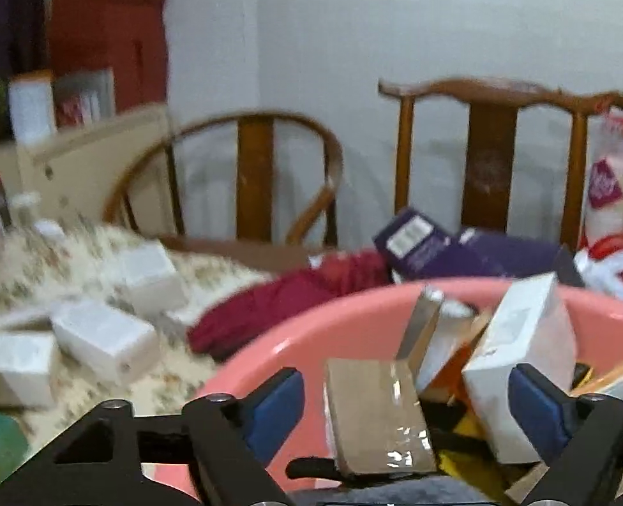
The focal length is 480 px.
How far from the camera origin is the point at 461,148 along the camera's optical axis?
1.299 m

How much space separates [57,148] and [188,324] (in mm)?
780

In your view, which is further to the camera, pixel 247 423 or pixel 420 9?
pixel 420 9

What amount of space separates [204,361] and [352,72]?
1.098m

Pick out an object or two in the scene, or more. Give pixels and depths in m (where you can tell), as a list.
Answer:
- brown taped box (377, 418)
- pink basin (352, 319): 0.325 m
- white box (494, 392)

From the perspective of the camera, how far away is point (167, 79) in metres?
1.500

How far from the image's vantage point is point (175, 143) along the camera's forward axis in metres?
1.403

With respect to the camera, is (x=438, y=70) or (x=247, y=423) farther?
(x=438, y=70)

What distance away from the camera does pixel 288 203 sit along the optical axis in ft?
4.910

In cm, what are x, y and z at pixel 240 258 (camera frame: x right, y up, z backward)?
(-10.3, -0.8, -68.8)

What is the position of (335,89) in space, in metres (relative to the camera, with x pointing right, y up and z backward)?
(0.059, 0.487, -1.370)

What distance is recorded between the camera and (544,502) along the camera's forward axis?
0.056m

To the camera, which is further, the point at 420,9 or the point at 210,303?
the point at 420,9

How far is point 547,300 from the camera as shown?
0.231 meters

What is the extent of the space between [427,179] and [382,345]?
1.109m

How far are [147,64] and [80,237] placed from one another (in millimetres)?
929

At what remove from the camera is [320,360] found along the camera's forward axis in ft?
1.024

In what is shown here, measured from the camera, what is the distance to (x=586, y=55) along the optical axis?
1118mm
